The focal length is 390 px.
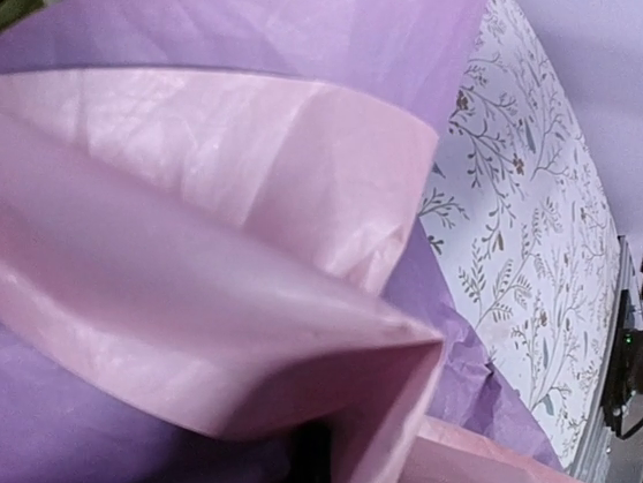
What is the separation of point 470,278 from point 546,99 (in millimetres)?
283

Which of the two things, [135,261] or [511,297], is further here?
[511,297]

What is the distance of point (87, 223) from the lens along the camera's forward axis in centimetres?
7.3

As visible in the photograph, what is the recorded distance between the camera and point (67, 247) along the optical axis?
0.071 metres

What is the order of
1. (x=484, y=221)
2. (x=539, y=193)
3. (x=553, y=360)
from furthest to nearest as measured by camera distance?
(x=539, y=193) → (x=553, y=360) → (x=484, y=221)

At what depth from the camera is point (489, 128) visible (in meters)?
0.248

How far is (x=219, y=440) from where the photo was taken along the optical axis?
89 mm

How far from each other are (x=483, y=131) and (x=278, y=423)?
0.739ft

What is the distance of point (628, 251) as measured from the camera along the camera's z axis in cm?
51.4

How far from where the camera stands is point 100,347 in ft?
0.258

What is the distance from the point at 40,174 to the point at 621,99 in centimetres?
60.4

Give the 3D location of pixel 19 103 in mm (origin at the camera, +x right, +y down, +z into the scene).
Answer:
(-69, -32, 67)

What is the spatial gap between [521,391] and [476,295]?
3.23 inches

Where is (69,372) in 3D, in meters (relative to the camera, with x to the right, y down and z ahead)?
(-0.058, 0.030, 0.074)

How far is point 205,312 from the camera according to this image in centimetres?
8.6

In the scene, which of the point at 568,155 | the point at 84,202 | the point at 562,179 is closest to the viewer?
the point at 84,202

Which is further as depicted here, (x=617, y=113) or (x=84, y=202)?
(x=617, y=113)

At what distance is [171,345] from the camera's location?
0.084m

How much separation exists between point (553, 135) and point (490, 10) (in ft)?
0.460

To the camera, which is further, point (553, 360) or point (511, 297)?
point (553, 360)

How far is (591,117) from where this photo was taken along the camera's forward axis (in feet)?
1.462

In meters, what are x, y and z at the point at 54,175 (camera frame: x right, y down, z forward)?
(-0.057, -0.014, 0.070)
